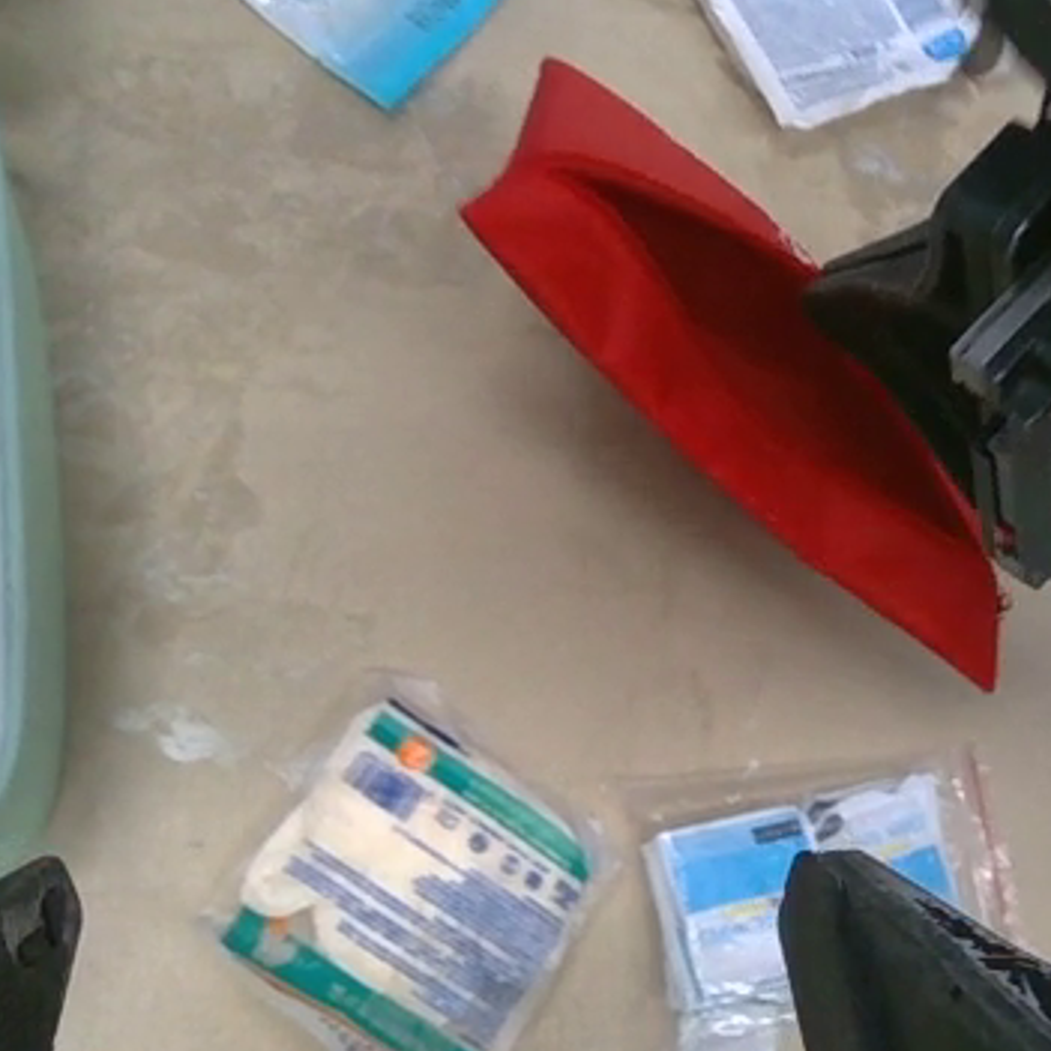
wondering how long the red pouch near (666, 276) is
17.1 cm.
